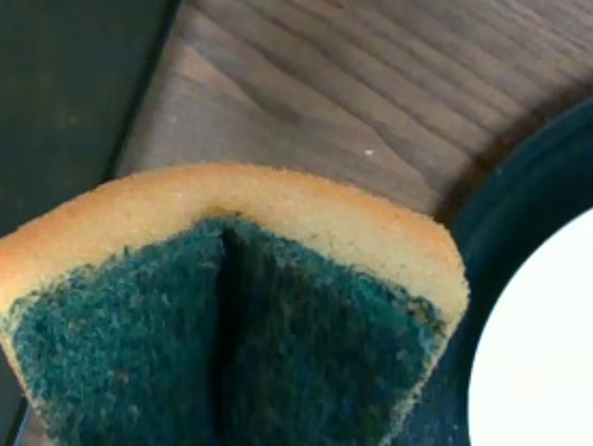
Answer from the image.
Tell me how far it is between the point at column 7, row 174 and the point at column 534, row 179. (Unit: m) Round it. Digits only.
0.23
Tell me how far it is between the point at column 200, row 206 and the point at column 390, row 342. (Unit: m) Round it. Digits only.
0.02
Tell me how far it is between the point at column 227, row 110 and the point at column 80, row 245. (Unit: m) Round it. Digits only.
0.25
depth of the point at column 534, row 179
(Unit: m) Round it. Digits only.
0.33
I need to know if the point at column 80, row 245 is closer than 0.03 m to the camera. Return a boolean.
False
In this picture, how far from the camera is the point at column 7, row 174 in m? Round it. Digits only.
0.29
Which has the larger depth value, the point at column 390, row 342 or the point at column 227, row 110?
point at column 227, row 110
